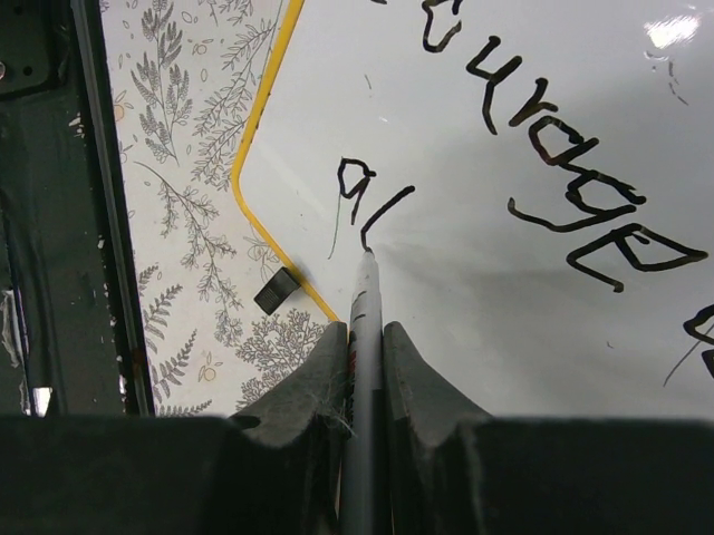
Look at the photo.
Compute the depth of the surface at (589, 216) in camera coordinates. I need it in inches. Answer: The surface at (589, 216) sits about 5.6 in away.
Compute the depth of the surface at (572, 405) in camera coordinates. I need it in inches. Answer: The surface at (572, 405) sits about 7.0 in away.
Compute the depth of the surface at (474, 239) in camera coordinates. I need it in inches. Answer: The surface at (474, 239) sits about 6.9 in away.
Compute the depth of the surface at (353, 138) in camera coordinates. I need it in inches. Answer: The surface at (353, 138) sits about 7.5 in away.
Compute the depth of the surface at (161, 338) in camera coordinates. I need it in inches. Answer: The surface at (161, 338) sits about 11.7 in away.
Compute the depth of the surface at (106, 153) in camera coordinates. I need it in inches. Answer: The surface at (106, 153) sits about 12.1 in away.
